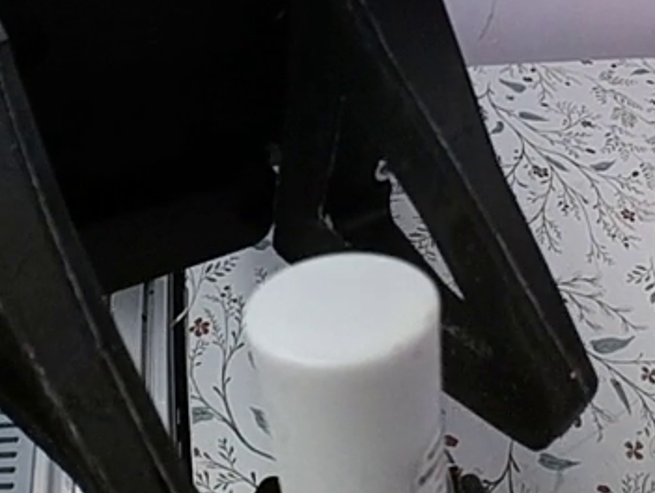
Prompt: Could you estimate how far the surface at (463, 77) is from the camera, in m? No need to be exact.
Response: 0.09

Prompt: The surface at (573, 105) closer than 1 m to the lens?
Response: Yes

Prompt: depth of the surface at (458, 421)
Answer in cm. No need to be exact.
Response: 38

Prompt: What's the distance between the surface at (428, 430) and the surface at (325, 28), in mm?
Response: 64

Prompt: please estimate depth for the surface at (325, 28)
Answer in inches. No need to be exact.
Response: 4

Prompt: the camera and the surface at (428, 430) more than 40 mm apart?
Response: Yes

